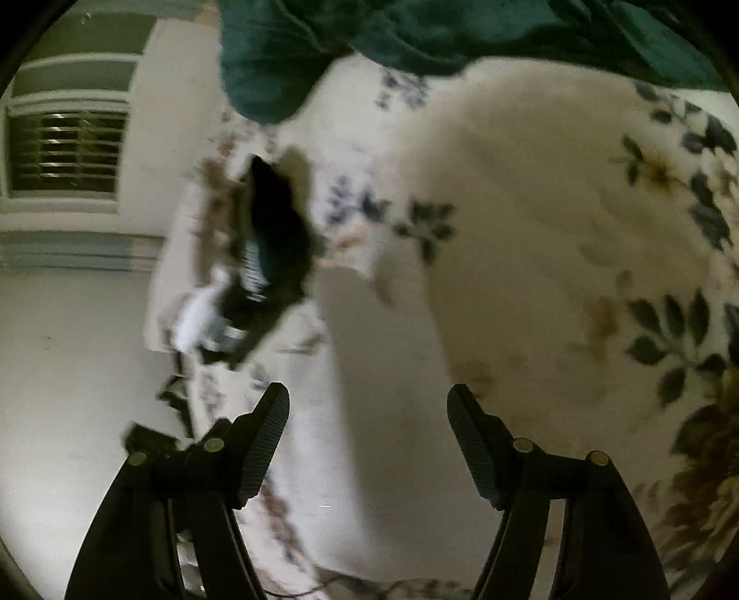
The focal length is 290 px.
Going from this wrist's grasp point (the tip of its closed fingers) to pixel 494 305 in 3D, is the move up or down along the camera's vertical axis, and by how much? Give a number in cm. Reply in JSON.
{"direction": "up", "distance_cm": 4.0}

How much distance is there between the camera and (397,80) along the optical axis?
21.8cm

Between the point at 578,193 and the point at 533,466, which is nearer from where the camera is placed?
the point at 533,466

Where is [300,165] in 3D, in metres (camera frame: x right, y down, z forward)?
(-0.087, -0.189, 0.324)

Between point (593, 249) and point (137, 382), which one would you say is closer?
point (593, 249)

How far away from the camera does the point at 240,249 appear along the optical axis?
0.269 meters

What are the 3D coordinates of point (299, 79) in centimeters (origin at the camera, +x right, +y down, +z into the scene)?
(-9.7, -33.2, 29.2)

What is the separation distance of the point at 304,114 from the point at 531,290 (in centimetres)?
38.2

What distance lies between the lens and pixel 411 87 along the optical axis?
20.6 cm

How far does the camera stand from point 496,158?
0.530 feet

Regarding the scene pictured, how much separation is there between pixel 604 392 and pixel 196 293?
0.379 metres

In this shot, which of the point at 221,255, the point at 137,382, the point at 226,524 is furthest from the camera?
the point at 137,382

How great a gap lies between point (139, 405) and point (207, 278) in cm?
195.4

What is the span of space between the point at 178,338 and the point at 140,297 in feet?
6.807

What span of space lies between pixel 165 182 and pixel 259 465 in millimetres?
1838

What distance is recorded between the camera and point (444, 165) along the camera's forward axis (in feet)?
0.618

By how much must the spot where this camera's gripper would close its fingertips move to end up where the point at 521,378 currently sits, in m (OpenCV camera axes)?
(0.092, 0.004, 0.022)

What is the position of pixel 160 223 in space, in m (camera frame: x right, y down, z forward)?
(-1.438, -0.613, 1.507)

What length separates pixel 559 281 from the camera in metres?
0.137

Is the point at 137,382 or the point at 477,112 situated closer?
the point at 477,112

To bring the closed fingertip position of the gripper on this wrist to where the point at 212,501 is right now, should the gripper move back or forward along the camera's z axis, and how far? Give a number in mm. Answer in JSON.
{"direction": "back", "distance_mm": 78}

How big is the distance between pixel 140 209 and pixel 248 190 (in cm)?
179.7

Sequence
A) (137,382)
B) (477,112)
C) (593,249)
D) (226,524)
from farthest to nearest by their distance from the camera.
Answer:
1. (137,382)
2. (477,112)
3. (593,249)
4. (226,524)

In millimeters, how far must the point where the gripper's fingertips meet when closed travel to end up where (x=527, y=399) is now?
99

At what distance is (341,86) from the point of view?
0.279 m

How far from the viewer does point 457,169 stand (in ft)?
0.595

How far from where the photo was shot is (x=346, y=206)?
26.1 centimetres
